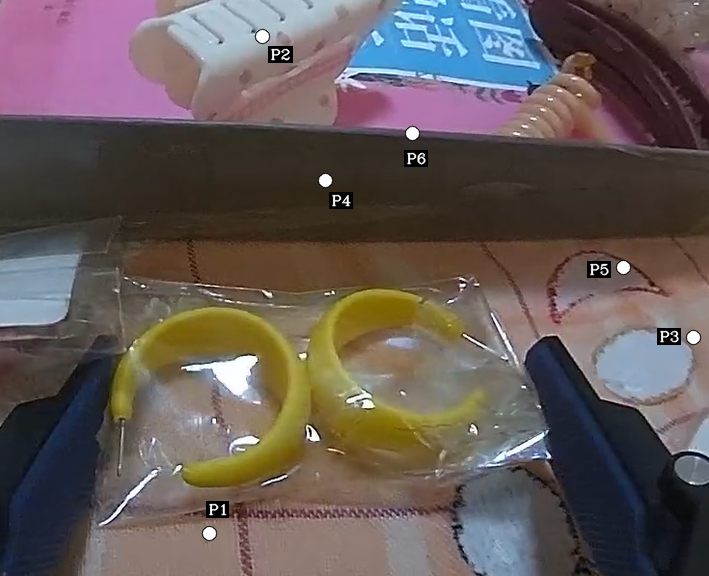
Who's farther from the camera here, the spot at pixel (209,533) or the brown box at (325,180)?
The brown box at (325,180).
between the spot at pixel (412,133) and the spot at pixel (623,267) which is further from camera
The spot at pixel (623,267).
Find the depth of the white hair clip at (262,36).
126 millimetres.
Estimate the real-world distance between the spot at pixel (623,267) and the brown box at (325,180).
94 millimetres.
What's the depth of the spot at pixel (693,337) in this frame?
150 millimetres.
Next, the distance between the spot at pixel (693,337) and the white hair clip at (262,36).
141 millimetres.
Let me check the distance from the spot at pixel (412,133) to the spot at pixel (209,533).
86 millimetres.
